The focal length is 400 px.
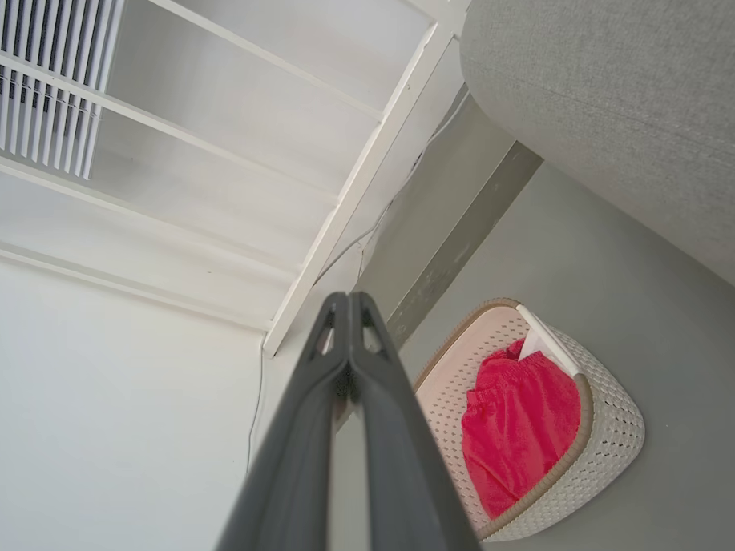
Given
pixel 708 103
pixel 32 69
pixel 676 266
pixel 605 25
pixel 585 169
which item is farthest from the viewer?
pixel 32 69

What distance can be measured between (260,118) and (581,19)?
0.820 meters

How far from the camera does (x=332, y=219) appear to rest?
856 millimetres

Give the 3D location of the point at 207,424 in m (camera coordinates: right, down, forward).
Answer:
(-0.391, 0.369, 0.940)

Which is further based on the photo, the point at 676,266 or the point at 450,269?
the point at 450,269

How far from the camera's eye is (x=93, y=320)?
84.9 cm

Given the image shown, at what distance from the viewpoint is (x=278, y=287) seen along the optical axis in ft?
3.527

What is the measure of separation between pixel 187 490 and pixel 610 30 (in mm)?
1094

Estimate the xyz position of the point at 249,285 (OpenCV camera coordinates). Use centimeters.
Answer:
(-31.5, 2.7, 103.8)

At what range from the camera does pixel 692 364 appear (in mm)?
423

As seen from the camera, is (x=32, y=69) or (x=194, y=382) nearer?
(x=32, y=69)

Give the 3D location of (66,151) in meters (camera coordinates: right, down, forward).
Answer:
(-0.598, -0.248, 0.723)

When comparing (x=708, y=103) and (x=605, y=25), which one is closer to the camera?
(x=708, y=103)

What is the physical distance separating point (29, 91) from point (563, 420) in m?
0.967

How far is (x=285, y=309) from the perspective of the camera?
97.1 centimetres

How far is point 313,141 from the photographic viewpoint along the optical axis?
0.990 metres

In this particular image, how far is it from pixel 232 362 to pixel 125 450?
30.4cm

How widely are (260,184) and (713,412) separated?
0.953m

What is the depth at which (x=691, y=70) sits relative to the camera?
18.5cm

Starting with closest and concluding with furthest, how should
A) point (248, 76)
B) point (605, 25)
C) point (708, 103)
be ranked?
1. point (708, 103)
2. point (605, 25)
3. point (248, 76)

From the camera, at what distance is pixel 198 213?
1.025 m

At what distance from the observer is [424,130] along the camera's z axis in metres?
0.992

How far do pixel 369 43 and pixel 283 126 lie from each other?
27.6 cm
